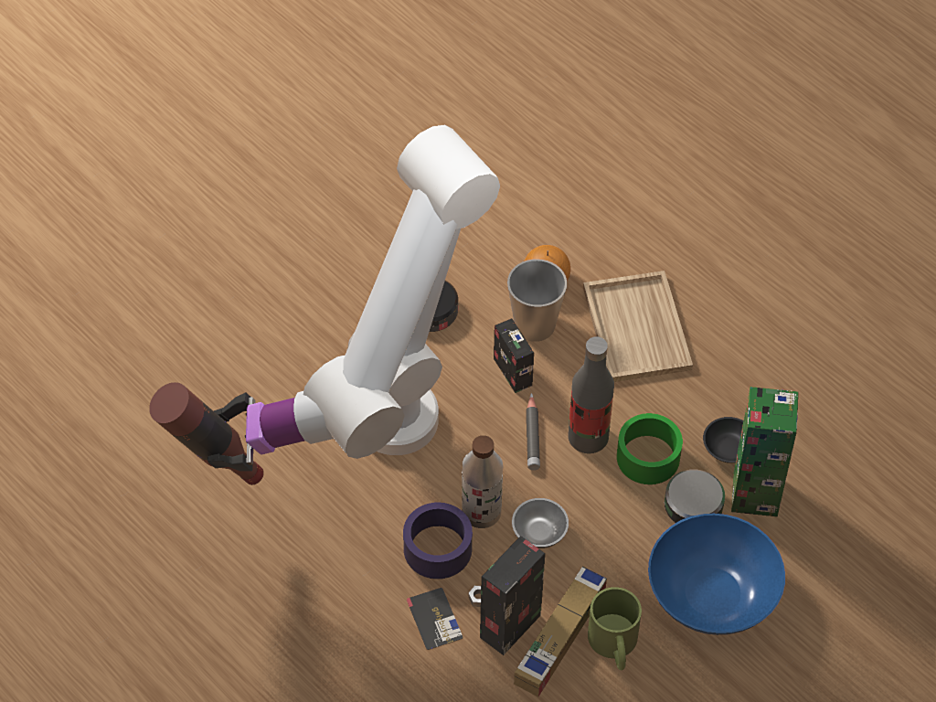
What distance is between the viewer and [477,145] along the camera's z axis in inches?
144.41

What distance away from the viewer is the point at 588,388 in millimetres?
3205

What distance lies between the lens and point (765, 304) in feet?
11.44

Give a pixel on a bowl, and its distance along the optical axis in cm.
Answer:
[723,438], 334.1 cm

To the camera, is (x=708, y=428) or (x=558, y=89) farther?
(x=558, y=89)

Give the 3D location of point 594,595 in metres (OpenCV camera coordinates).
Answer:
(0.175, 0.339, 3.151)

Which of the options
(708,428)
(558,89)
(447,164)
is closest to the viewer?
(447,164)

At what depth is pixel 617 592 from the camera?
122.82 inches

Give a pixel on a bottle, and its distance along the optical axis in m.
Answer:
[591,400], 3.216 m

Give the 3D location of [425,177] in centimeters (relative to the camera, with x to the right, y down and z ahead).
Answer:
(-5.5, -22.5, 294.8)

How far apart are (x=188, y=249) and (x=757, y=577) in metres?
1.03

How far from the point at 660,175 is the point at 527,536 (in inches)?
27.87

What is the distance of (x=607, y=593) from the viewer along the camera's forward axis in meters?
3.12

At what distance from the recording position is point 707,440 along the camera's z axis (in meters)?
3.33

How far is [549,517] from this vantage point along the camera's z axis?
3257 mm

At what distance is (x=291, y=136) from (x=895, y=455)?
1096mm

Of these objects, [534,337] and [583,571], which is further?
[534,337]

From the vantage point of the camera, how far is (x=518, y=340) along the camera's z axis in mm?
3338

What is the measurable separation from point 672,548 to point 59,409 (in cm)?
92.7
